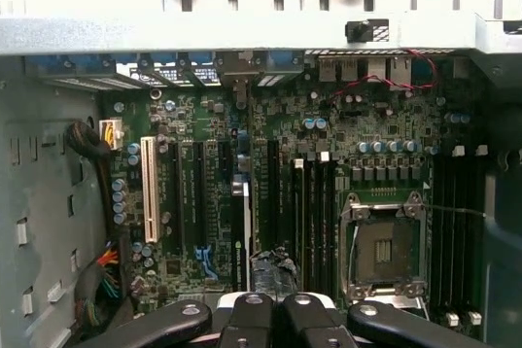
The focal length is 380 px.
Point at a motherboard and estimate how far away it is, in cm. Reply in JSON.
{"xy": [289, 187], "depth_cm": 32.5}
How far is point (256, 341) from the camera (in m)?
0.086
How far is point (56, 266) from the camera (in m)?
0.238
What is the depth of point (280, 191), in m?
0.325
